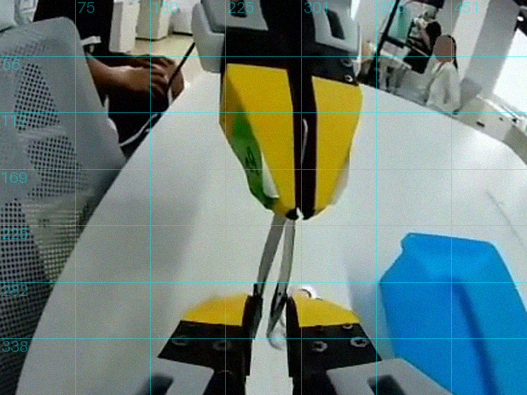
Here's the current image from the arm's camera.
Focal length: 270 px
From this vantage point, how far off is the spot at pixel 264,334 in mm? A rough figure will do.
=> I'd say 161 millimetres.
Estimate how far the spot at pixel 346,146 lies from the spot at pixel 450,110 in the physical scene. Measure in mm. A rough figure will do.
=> I'd say 2388 millimetres.
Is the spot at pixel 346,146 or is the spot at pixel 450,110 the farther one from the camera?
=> The spot at pixel 450,110 is deeper.
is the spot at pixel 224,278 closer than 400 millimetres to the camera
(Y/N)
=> Y
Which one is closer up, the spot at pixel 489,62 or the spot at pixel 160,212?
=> The nearer one is the spot at pixel 160,212.
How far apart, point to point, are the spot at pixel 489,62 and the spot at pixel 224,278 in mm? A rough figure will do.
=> Around 4556 millimetres, point to point.
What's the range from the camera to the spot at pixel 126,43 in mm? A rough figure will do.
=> It's 2682 millimetres away.
